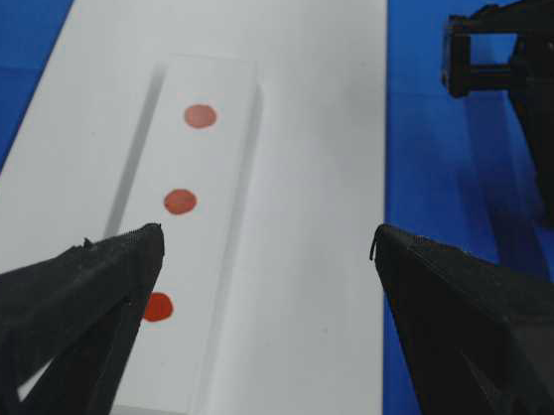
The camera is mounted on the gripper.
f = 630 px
Query: Would you say the point at (64, 347) or the point at (494, 99) is farther from the camera?
Result: The point at (494, 99)
Query: Would you say the point at (511, 394) or the point at (314, 273) is farther from the camera?
Result: The point at (314, 273)
Query: What is the Euclidean distance between the point at (482, 72) and the point at (21, 175), in millimeters?
Result: 267 millimeters
Query: Find the depth of the point at (482, 72). (Unit: millimeters)
Result: 327 millimeters
Query: How far are the point at (322, 299) and the point at (494, 99) from each other, in millimeters?
Result: 188 millimeters
Query: How far is the point at (21, 175) from me, looking through this camera, in millimeters?
Result: 374 millimeters
Query: What depth would a depth sensor at the camera report for the point at (322, 299), in millimeters?
Result: 330 millimeters
